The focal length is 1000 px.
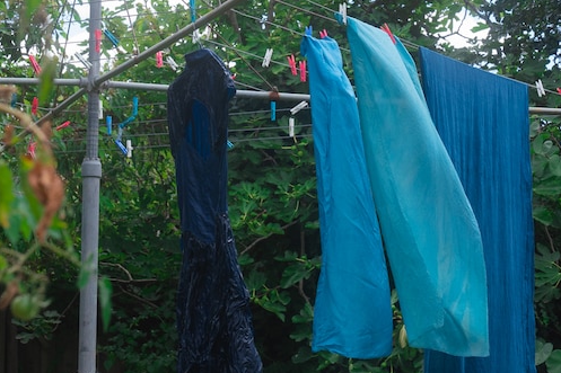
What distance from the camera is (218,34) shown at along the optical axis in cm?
513

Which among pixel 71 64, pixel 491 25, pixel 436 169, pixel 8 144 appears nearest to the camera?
pixel 8 144

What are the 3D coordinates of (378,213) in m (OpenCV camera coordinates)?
(0.27, 0.07, 2.74)

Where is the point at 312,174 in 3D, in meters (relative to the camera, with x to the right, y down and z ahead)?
(0.16, -0.06, 5.07)

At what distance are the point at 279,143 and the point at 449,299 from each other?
2.62 meters

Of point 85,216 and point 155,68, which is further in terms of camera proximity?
point 155,68

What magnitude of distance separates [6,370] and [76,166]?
5.67ft

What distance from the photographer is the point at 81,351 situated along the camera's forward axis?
313 cm

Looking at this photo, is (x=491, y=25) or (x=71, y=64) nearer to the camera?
(x=71, y=64)

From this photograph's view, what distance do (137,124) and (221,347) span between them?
259cm

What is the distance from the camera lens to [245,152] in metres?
5.26

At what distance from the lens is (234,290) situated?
2.99 meters

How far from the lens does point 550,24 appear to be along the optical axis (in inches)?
219

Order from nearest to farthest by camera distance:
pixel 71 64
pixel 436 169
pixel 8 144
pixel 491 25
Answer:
pixel 8 144, pixel 436 169, pixel 71 64, pixel 491 25

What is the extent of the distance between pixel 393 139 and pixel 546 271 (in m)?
1.86

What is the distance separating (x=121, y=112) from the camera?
5427mm

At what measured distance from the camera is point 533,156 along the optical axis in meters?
4.25

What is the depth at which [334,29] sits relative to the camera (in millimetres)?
5364

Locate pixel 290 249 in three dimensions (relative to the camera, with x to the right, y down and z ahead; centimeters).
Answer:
(5, 34, 539)

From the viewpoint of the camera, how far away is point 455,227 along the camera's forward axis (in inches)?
106

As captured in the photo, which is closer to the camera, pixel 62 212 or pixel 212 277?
pixel 62 212

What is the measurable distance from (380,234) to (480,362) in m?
0.53

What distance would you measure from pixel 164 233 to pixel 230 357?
268cm
